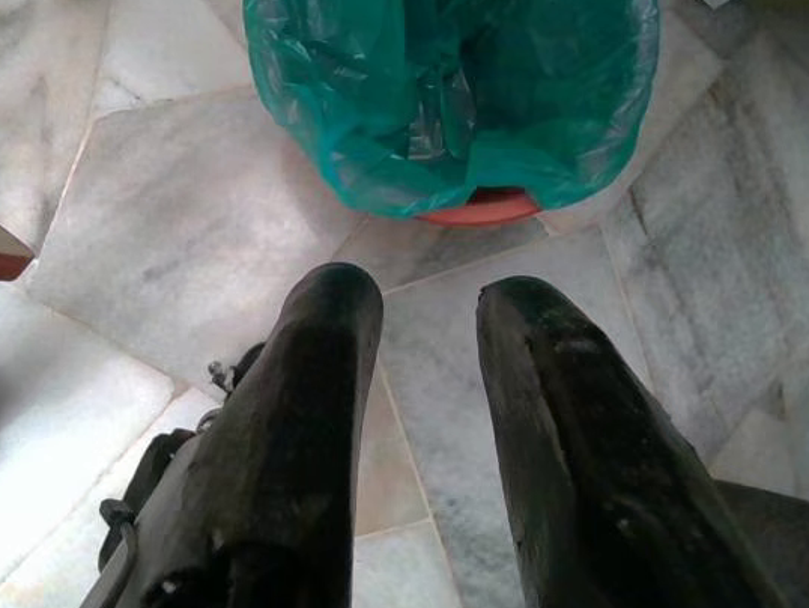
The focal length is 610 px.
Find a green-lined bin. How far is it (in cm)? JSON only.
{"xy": [450, 53], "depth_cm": 59.8}
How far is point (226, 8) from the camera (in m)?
0.639
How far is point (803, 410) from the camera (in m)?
0.712
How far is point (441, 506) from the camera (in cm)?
65.8
